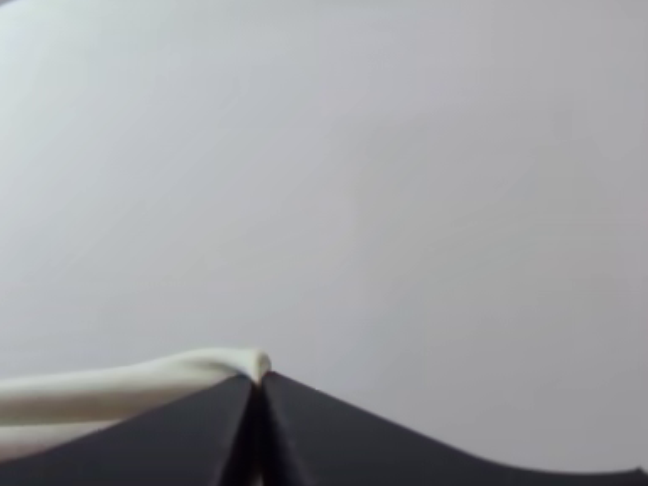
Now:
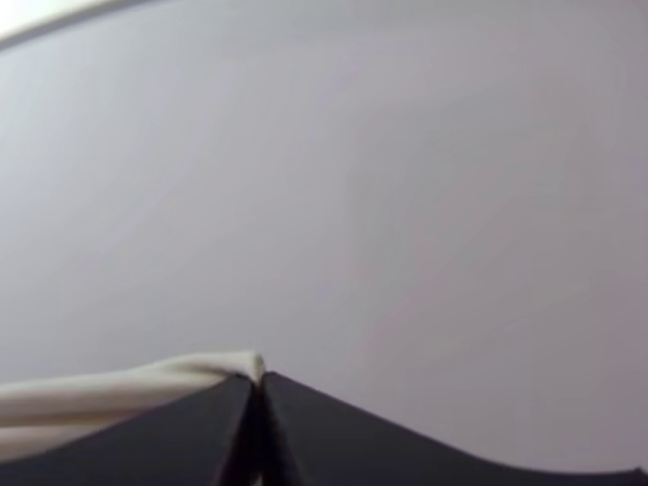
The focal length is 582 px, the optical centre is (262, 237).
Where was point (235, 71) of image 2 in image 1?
[229, 31]
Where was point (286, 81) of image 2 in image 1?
[295, 40]
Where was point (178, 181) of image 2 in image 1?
[156, 170]
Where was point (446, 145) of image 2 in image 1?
[506, 117]
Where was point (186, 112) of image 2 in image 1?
[167, 83]
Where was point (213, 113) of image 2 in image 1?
[202, 83]
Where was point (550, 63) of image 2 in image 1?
[622, 17]
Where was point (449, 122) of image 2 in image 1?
[508, 87]
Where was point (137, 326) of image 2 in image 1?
[106, 361]
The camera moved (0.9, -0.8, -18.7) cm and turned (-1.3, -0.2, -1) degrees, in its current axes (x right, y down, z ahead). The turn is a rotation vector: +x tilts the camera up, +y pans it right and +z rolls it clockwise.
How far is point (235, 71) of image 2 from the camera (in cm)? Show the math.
Match in image 1: (229, 31)
Lens distortion: too large to triangulate
Depth ≈ 79.8 cm
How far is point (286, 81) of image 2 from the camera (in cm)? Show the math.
Match in image 1: (295, 40)
Lens distortion: too large to triangulate
Depth ≈ 77.6 cm
